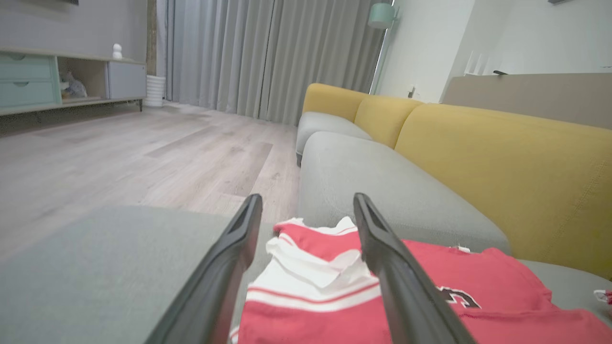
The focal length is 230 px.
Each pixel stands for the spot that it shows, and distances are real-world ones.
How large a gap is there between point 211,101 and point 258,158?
2141 millimetres

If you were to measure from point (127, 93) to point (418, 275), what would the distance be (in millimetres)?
2837

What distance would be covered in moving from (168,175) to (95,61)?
1.490m

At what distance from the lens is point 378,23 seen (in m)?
2.705

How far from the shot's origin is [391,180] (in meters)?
0.765

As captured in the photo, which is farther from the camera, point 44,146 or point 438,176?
point 44,146

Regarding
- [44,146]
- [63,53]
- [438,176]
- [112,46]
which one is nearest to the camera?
[438,176]

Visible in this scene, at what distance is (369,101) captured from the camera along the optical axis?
91.90 inches

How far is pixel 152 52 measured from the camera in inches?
102.25

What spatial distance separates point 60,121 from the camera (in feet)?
5.518

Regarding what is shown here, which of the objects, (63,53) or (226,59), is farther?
(226,59)

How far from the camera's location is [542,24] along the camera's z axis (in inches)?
48.64

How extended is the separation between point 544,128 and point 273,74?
10.493 ft

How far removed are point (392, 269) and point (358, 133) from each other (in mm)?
1813

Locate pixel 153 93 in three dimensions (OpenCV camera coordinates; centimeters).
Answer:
(-175.9, -102.2, 265.8)

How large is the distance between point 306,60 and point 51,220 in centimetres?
322.4

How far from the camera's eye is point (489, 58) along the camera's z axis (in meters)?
1.571

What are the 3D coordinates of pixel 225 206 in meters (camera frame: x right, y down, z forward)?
(-0.374, 0.114, 1.100)

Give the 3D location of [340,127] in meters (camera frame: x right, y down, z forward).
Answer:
(0.284, -0.442, 1.885)

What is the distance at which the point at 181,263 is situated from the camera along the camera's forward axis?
0.900 ft

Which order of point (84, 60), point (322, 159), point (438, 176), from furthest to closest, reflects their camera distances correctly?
point (84, 60) → point (438, 176) → point (322, 159)

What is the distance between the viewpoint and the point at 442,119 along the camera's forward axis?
3.787 ft
